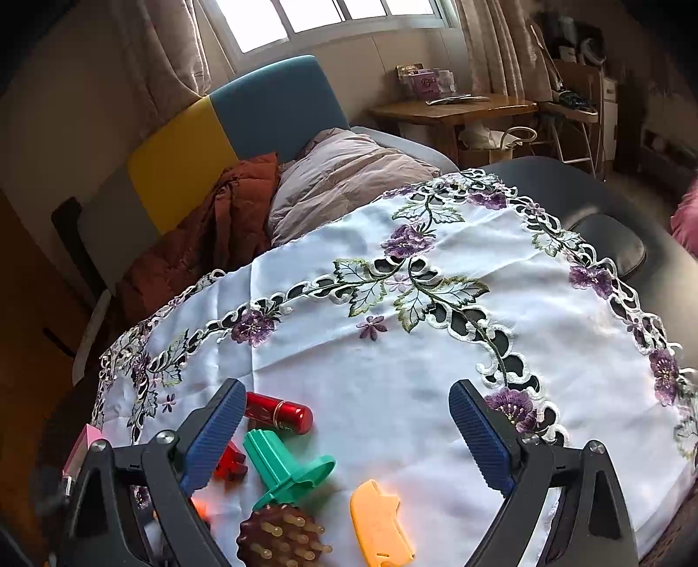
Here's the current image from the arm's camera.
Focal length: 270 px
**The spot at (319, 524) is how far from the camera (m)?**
0.147 metres

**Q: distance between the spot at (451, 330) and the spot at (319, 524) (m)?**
0.192 metres

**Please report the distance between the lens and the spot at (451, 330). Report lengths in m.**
0.222 metres

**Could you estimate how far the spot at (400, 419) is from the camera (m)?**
0.188 metres

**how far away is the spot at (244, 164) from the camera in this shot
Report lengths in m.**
0.584 metres

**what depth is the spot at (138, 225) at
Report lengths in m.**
0.697 metres

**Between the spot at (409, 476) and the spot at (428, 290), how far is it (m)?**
0.172 metres

